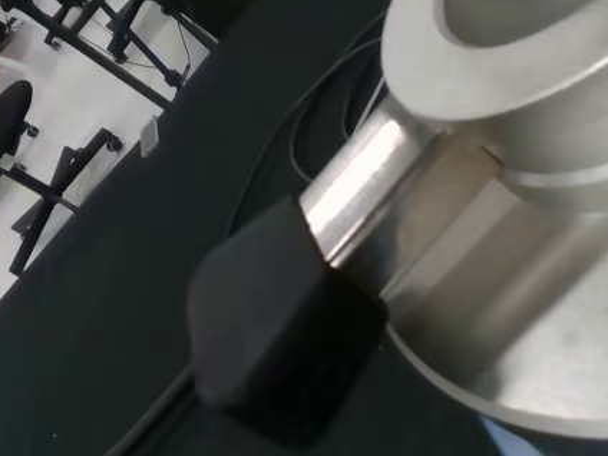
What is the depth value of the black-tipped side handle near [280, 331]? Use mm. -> 136 millimetres
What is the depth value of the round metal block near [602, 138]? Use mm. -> 119 millimetres
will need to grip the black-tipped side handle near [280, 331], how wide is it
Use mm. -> 30 millimetres
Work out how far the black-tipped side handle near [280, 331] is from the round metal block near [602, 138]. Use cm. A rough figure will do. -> 6 centimetres
